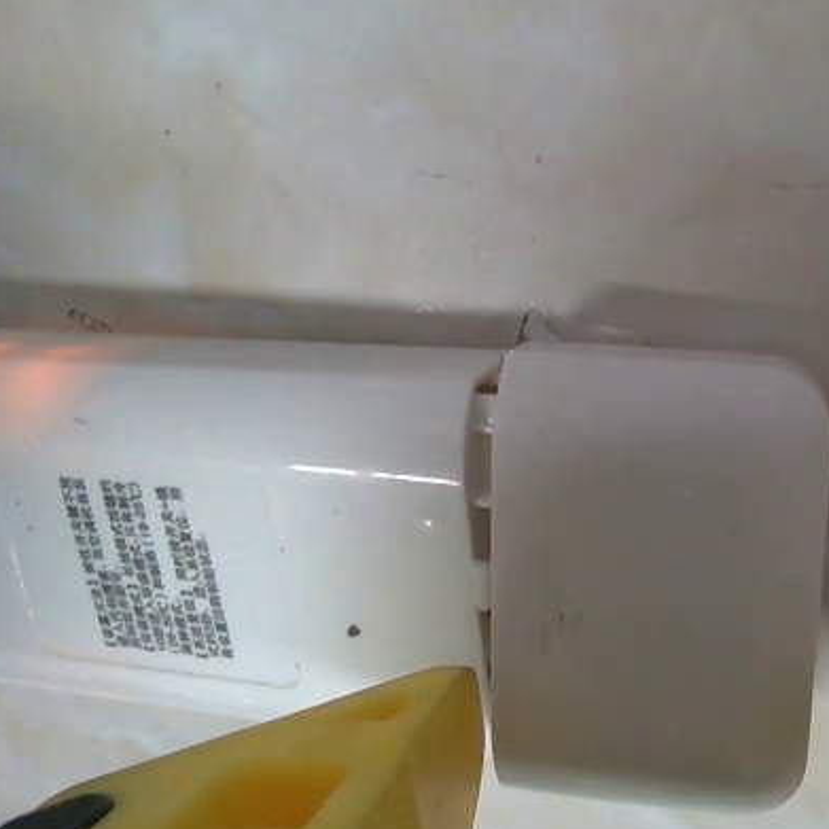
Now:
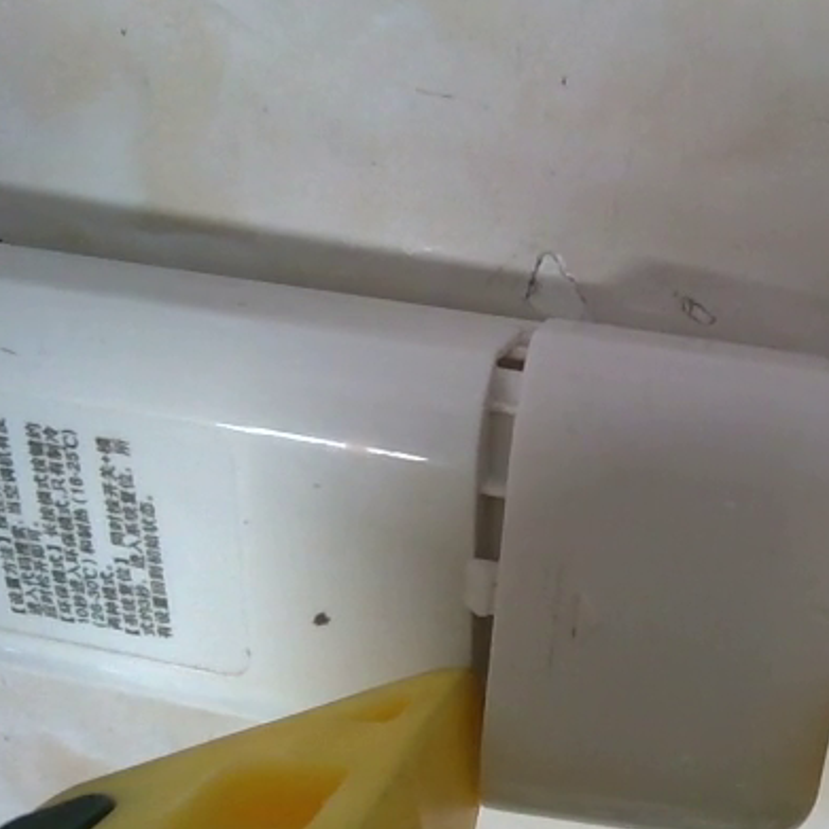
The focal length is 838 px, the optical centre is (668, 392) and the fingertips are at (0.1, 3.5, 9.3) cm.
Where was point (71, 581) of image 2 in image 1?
[148, 615]
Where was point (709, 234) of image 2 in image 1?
[672, 287]
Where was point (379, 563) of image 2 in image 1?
[395, 577]
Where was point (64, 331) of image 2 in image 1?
[123, 399]
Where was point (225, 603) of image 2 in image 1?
[274, 624]
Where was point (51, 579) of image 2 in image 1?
[133, 614]
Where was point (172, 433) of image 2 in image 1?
[215, 477]
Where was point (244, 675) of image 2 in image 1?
[296, 687]
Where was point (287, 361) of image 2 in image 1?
[304, 407]
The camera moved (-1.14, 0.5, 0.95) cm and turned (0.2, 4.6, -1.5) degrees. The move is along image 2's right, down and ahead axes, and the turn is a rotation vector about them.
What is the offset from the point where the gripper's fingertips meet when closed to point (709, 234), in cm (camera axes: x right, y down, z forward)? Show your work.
Same point in image 1: (672, 287)
Lens distortion: small
Corrected for the turn = (672, 287) rotated by (-0.2, -4.6, 1.5) degrees = (607, 289)
Disparity in x = 607 - 709 = -102 px
Pixels from centre = 607 - 668 = -61 px
Depth = (focal length × move right - pixels from centre × move ahead) / disparity = (838 × (-1.14) - (-61) × 0.95) / (-102) = (-955.32 - (-57.95)) / (-102) = -897.37 / (-102) = 8.8 cm
Right of the camera = (x - centre x) × depth / focal length = (709 - 668) × 8.8 / 838 = 0.4 cm
Down from the camera = (y - centre y) × depth / focal length = (234 - 392) × 8.8 / 838 = -1.7 cm
Offset = (right, down, depth) - fingertips = (0.4, -1.7, 8.8) - (0.1, 3.5, 9.3) = (0.3, -5.2, -0.5) cm
Is that point where the fingertips would close? no
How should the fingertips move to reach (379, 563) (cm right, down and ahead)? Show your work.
Same point in image 1: (395, 577)
Lens distortion: small
Corrected for the turn = (395, 577) rotated by (-0.2, -4.6, 1.5) degrees = (313, 577)
Disparity in x = 313 - 379 = -66 px
Pixels from centre = 313 - 668 = -355 px
Depth = (focal length × move right - pixels from centre × move ahead) / disparity = (838 × (-1.14) - (-355) × 0.95) / (-66) = (-955.32 - (-337.25)) / (-66) = -618.07 / (-66) = 9.4 cm
Right of the camera = (x - centre x) × depth / focal length = (379 - 668) × 9.4 / 838 = -3.2 cm
Down from the camera = (y - centre y) × depth / focal length = (563 - 392) × 9.4 / 838 = 1.9 cm
Offset = (right, down, depth) - fingertips = (-3.2, 1.9, 9.4) - (0.1, 3.5, 9.3) = (-3.3, -1.6, 0.1) cm
Is that point where the fingertips would close? maybe
